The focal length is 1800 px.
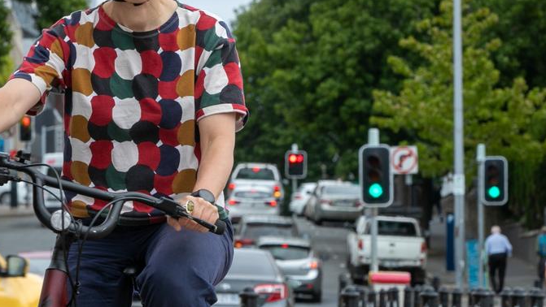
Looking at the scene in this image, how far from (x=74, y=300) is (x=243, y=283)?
58.2 feet

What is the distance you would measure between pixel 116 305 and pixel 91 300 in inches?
3.3

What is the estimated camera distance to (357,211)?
7391cm

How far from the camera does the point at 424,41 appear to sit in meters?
56.8

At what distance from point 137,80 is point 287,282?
1879 centimetres

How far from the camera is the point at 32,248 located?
51286 millimetres

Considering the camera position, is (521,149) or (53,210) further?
(521,149)

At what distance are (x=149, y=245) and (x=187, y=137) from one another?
33cm

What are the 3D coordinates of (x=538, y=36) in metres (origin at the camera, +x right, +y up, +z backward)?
(8.05, 3.55, -55.01)

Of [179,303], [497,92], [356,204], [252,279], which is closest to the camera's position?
[179,303]

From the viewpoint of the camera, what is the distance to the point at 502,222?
6071 centimetres

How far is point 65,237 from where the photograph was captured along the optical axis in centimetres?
471

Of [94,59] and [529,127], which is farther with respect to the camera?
[529,127]

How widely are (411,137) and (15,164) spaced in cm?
5197

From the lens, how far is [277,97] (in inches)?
2637

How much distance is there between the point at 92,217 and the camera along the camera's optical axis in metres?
4.98

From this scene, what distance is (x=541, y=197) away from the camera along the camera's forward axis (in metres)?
57.0

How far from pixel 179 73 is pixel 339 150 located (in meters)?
59.9

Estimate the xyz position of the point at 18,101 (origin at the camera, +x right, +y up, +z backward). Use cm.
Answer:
(-69, 14, -487)

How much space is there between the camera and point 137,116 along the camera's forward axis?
4.99 meters

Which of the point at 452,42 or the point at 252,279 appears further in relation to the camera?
the point at 452,42

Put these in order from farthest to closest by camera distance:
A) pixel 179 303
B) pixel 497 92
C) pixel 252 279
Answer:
pixel 497 92
pixel 252 279
pixel 179 303

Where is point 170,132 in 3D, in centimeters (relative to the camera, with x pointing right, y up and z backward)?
(-29, 6, -502)
